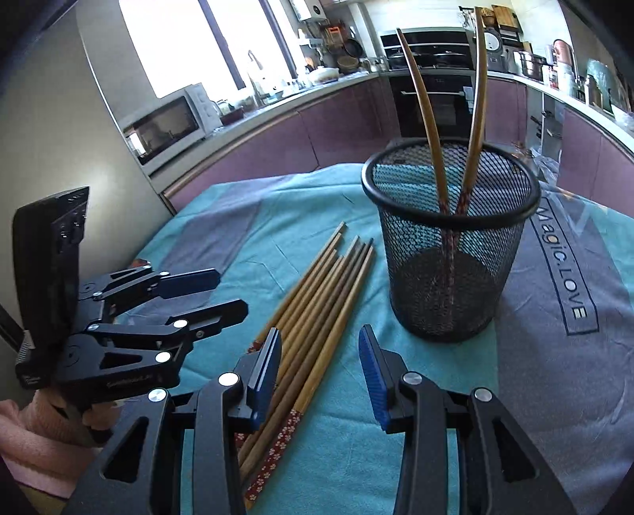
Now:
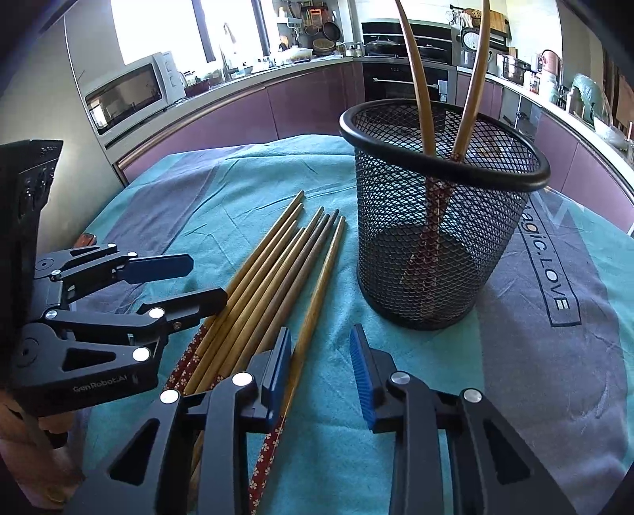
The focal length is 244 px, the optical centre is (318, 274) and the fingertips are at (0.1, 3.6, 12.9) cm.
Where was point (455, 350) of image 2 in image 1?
[474, 360]
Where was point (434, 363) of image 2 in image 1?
[454, 372]
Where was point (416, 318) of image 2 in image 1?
[438, 333]
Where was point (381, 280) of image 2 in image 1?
[408, 301]
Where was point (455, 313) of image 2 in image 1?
[473, 327]
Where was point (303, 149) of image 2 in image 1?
[341, 180]
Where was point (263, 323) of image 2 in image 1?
[310, 338]
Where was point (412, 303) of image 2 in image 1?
[434, 320]
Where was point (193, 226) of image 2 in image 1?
[245, 256]
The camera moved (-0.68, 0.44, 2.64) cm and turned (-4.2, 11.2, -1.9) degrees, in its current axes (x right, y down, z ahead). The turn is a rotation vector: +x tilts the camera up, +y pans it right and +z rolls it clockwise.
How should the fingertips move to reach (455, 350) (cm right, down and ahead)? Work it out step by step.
Match in image 1: (474, 360)
Lens distortion: too large to triangulate
Depth ~ 11.1 cm
Right of the camera ~ 7.3 cm
Down from the camera ~ 4.0 cm
From the fingertips = (right, down, depth) - fingertips = (7.3, 4.0, 11.1) - (0.1, 3.6, 12.9) = (7.2, 0.4, -1.8) cm
Between the fingers? no
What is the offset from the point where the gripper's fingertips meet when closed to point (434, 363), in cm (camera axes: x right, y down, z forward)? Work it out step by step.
Match in image 1: (454, 372)
Lens distortion: too large to triangulate
Depth ~ 11.0 cm
Right of the camera ~ 6.0 cm
Down from the camera ~ 4.6 cm
From the fingertips = (right, down, depth) - fingertips = (6.0, 4.6, 11.0) - (0.1, 3.6, 12.9) = (5.9, 1.0, -1.9) cm
Between the fingers? no
